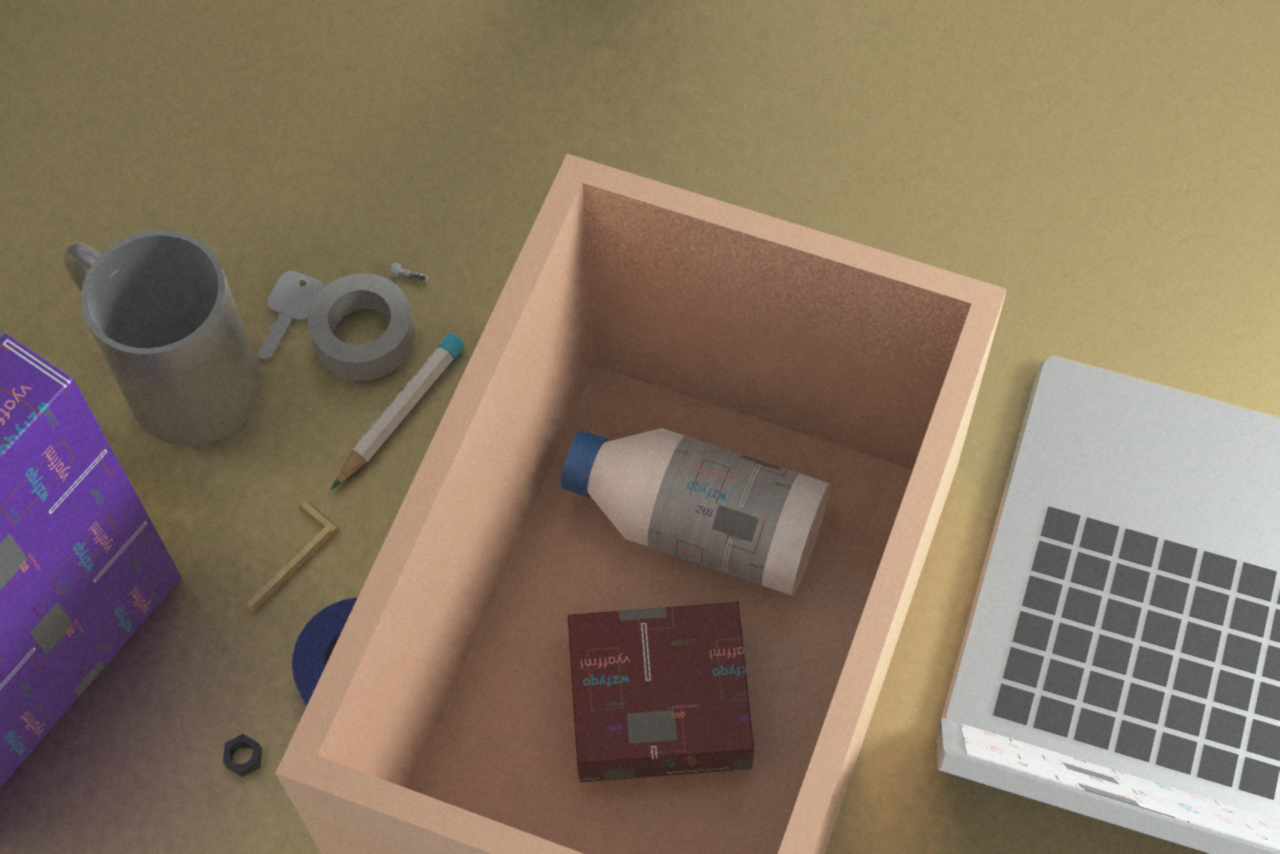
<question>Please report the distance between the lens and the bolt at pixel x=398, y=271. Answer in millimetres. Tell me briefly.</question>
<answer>That's 1077mm.</answer>
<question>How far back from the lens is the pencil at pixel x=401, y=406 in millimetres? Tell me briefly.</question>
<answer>It's 1035mm away.</answer>
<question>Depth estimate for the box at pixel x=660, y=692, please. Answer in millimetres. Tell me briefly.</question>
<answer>Its depth is about 943mm.</answer>
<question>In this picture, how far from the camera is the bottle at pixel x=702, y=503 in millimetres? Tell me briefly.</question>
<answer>958mm, roughly.</answer>
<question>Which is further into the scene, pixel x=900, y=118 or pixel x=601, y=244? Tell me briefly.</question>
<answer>Pixel x=900, y=118 is the more distant one.</answer>
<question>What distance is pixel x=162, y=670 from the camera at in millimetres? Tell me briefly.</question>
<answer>984mm or so.</answer>
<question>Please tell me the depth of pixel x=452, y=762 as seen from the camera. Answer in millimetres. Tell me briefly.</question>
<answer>Estimated at 959mm.</answer>
